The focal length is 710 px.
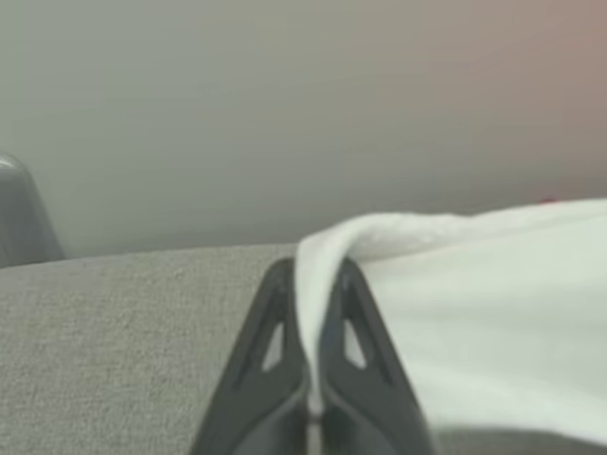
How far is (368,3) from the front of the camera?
42.6 centimetres

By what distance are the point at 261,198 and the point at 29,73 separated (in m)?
0.19

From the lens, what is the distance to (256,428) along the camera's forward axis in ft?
0.24

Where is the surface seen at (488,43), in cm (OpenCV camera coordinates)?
(11.7, -11.6, 44.6)

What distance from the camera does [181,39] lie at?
1.451 ft

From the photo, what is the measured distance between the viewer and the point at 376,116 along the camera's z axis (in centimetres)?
48.4

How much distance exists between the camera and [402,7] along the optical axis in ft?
1.41

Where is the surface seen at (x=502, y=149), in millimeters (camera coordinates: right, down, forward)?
(141, -55, 503)

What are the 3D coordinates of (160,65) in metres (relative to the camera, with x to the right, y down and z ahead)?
(-0.094, -0.106, 0.456)

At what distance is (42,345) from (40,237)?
1.059 feet

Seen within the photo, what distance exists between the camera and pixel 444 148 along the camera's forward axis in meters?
0.50

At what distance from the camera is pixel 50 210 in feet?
1.80

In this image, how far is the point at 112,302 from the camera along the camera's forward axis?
0.28 m

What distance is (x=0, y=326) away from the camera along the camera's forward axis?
0.27 metres
